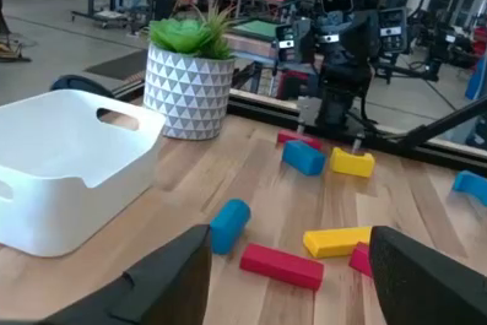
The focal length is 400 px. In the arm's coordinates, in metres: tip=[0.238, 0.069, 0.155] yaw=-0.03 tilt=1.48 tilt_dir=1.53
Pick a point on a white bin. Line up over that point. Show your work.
White bin: pixel (6, 172)
Going straight down, the gripper lands: below the image
Gap right in the image ≈ -0.189 m
Gap up in the image ≈ 0.178 m
Image right, in the arm's axes = (cos(yaw), sin(yaw)) = (cos(-0.03), sin(-0.03)) = (1.000, -0.030)
Image up, in the arm's axes = (-sin(yaw), cos(yaw)) = (0.030, 1.000)
Move = gap right × image right + gap up × image up = -0.189 × (1.000, -0.030) + 0.178 × (0.030, 1.000) = (-0.184, 0.184) m
New position = tip + move = (0.238, 0.069) + (-0.184, 0.184) = (0.054, 0.253) m
Distance to move = √((-0.184)² + 0.184²) = 0.260 m
Lined up to begin with (within 0.02 m)? 0.260 ≥ 0.02, so no
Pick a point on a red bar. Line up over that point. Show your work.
Red bar: pixel (265, 260)
Going straight down, the gripper lands: below the image
Gap right in the image ≈ 0.022 m
Gap up in the image ≈ 0.209 m
Image right, in the arm's axes = (cos(yaw), sin(yaw)) = (cos(-0.03), sin(-0.03)) = (1.000, -0.030)
Image up, in the arm's axes = (-sin(yaw), cos(yaw)) = (0.030, 1.000)
Move = gap right × image right + gap up × image up = 0.022 × (1.000, -0.030) + 0.209 × (0.030, 1.000) = (0.028, 0.208) m
New position = tip + move = (0.238, 0.069) + (0.028, 0.208) = (0.266, 0.277) m
Distance to move = √(0.028² + 0.208²) = 0.210 m
Lined up to begin with (within 0.02 m)? 0.210 ≥ 0.02, so no
